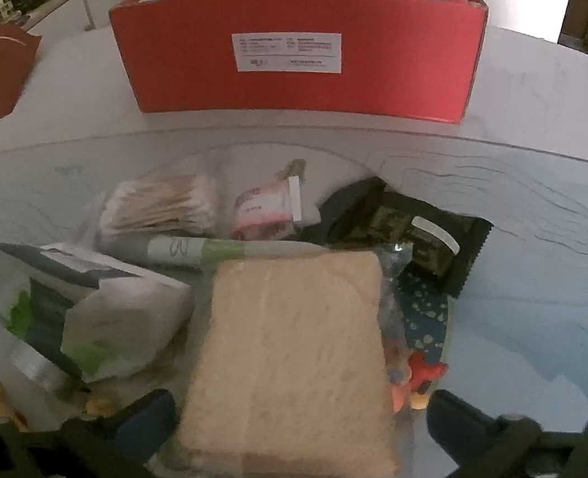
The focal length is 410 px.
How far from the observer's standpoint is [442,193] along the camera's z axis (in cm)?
26.3

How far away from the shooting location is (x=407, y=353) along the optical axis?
0.595 feet

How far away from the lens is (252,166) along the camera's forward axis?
29.1cm

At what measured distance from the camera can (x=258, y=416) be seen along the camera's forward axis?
12.5 cm

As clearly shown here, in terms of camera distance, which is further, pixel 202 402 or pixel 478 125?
pixel 478 125

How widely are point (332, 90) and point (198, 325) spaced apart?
0.676ft

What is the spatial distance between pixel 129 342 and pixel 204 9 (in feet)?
0.76

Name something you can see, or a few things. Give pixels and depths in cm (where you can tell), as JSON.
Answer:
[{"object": "open red box", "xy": [302, 62], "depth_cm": 29.3}, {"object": "clear bag", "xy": [291, 357]}, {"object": "black sachet", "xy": [408, 234], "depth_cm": 20.7}]

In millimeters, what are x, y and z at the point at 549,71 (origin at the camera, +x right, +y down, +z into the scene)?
(289, -205, 385)

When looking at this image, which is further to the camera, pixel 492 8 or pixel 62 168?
pixel 492 8

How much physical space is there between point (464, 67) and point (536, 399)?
227mm

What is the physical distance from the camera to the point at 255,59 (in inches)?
11.67

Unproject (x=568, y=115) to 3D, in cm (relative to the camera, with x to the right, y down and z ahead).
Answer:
(26.4, -13.0, 32.8)

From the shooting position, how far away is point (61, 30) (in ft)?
2.44

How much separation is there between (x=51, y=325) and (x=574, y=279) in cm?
30.2

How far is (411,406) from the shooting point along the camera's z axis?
168 mm

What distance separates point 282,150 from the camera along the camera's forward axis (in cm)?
30.0
